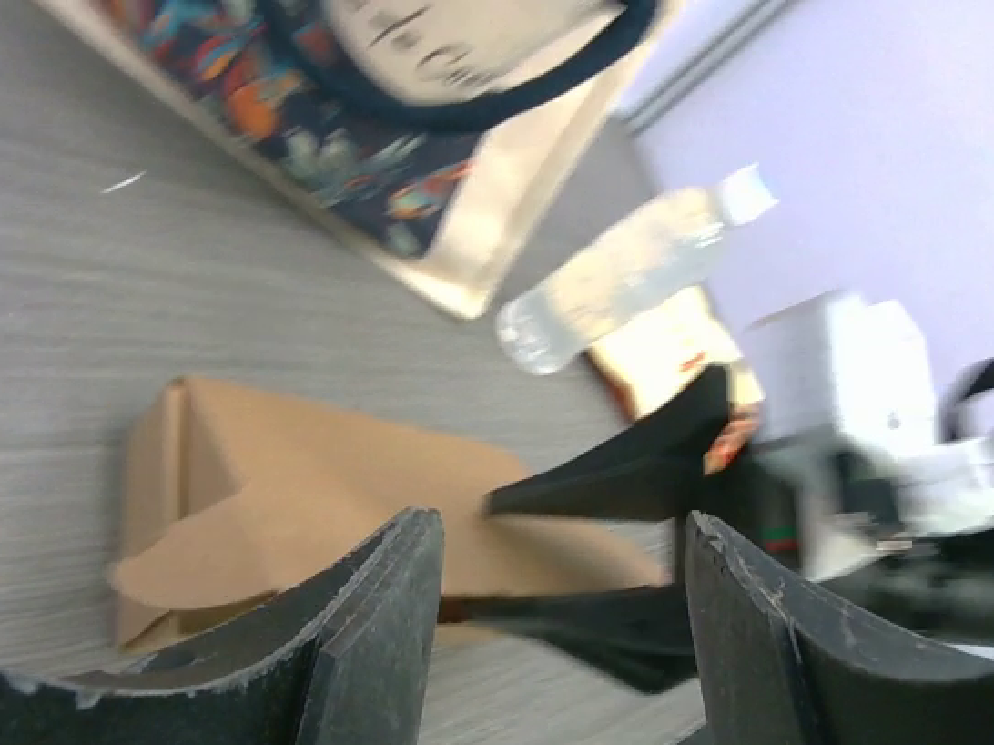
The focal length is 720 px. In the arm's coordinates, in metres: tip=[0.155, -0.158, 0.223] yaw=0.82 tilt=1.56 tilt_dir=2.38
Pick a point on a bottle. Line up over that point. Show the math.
Bottle: at (663, 246)
Where the gripper would land: (164, 740)
Offset right in the image: about 0.153 m
Offset up in the image: about 0.308 m
Image right, in the arm's axes = (cos(yaw), sin(yaw)) = (cos(0.82), sin(0.82)) = (0.682, 0.731)
Image up, in the arm's axes = (-sin(yaw), cos(yaw)) = (-0.731, 0.682)
Move = offset right * image right + offset up * image up = 0.153 * (0.682, 0.731) + 0.308 * (-0.731, 0.682) = (-0.121, 0.322) m
Target = tip + move = (0.155, -0.158) + (-0.121, 0.322) = (0.034, 0.164) m
Distance to move = sqrt((-0.121)^2 + 0.322^2) = 0.344 m
Lined up before moving (within 0.02 m)? 0.344 >= 0.02, so no
